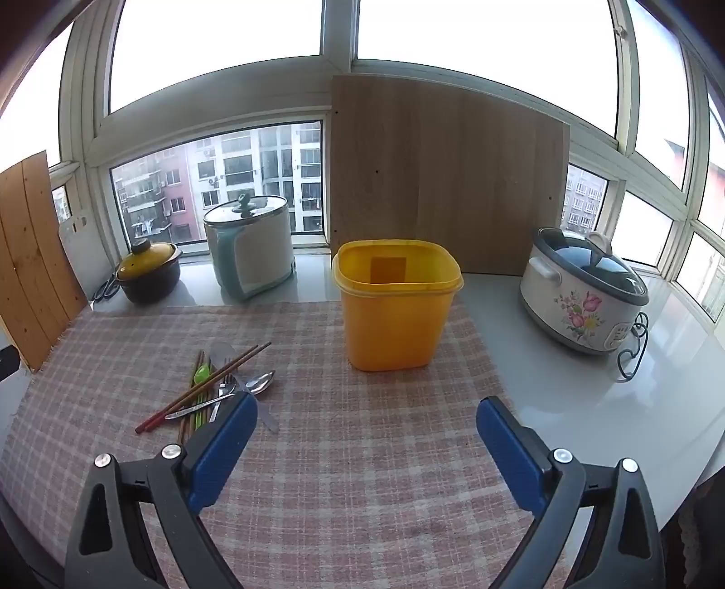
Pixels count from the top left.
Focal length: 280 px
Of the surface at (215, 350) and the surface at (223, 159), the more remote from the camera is the surface at (223, 159).
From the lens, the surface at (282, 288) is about 0.526 m away.
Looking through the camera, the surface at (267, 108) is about 0.422 m away.
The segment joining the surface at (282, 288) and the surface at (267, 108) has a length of 0.382 m.
